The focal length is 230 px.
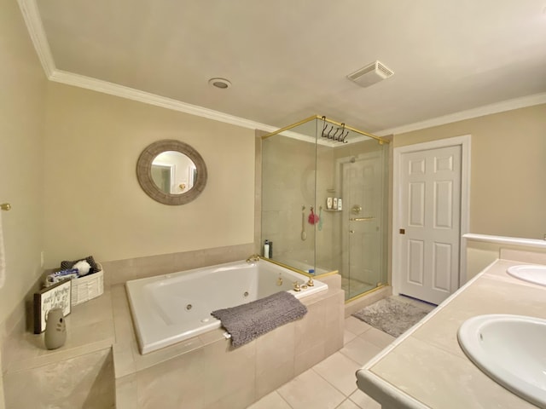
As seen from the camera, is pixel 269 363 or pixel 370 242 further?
pixel 370 242

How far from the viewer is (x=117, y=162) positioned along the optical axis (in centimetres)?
207

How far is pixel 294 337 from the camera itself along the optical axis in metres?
1.71

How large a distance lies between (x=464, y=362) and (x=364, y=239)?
2844 millimetres

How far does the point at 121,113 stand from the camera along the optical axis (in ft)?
6.85

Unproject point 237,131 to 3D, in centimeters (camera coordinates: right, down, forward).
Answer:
(-44, -90, 282)

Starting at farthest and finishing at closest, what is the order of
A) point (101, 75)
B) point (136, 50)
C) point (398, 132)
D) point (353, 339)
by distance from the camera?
point (398, 132), point (353, 339), point (101, 75), point (136, 50)

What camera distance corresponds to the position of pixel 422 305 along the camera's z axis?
2.92m

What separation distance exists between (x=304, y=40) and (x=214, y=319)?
190 centimetres

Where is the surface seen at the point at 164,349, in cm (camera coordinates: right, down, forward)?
(-60, 80, 125)

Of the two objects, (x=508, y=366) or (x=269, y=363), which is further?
(x=269, y=363)

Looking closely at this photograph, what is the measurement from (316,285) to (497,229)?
2069 mm

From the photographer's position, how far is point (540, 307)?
1.00m

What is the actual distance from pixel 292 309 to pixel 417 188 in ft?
8.04

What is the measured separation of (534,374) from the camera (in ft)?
2.46

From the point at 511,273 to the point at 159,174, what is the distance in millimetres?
2841

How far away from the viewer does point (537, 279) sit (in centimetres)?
137

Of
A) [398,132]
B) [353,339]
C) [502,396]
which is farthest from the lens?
[398,132]

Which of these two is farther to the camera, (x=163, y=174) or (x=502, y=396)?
(x=163, y=174)

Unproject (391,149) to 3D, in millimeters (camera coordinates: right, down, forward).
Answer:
(1682, -783, 3250)

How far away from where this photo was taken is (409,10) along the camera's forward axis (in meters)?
1.23

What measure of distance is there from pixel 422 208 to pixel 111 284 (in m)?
3.63

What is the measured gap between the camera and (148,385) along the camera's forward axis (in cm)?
115
